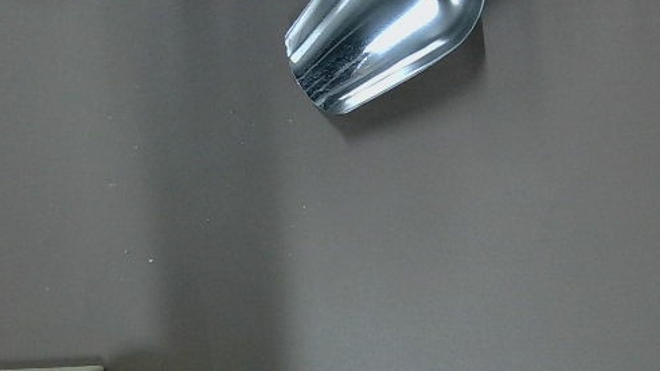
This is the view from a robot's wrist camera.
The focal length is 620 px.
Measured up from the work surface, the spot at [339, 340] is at 0.0cm.
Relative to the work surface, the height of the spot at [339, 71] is 1.8cm.
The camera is 44.2cm above the work surface.
